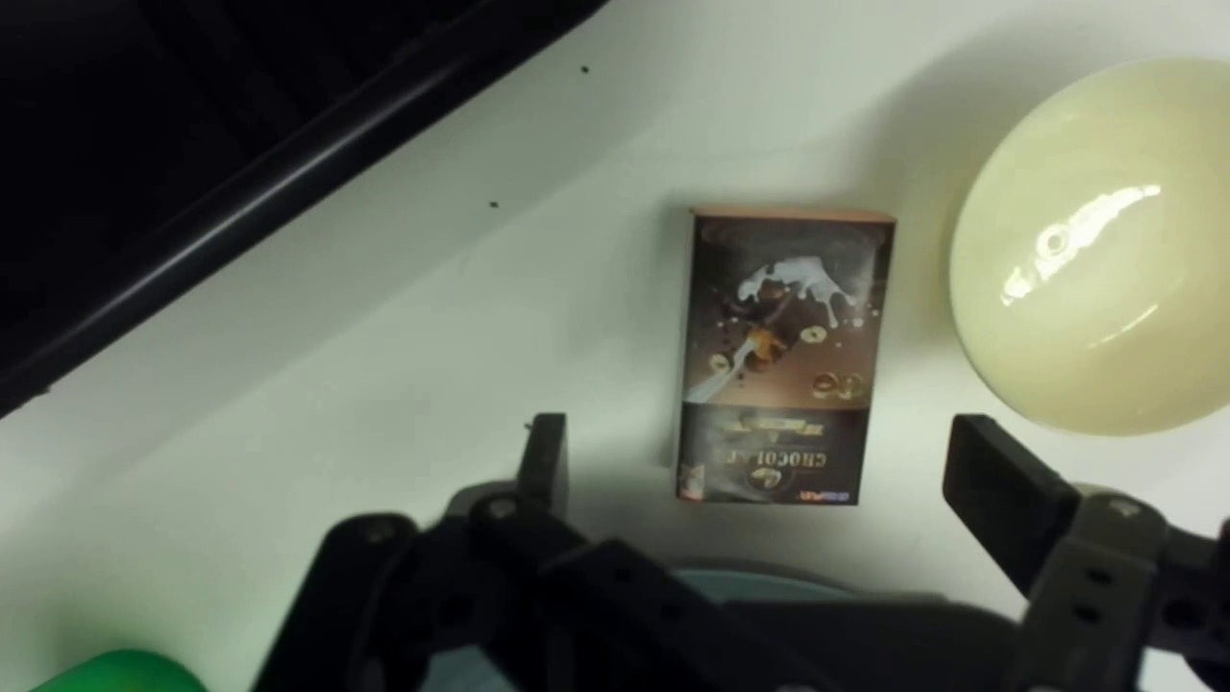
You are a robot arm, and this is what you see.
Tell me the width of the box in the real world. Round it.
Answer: Roughly 2 in.
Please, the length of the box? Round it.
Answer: I'd put the box at 3 in.
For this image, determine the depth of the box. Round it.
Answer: Somewhere near 6 in.
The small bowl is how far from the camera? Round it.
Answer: The small bowl sits about 7 in away.
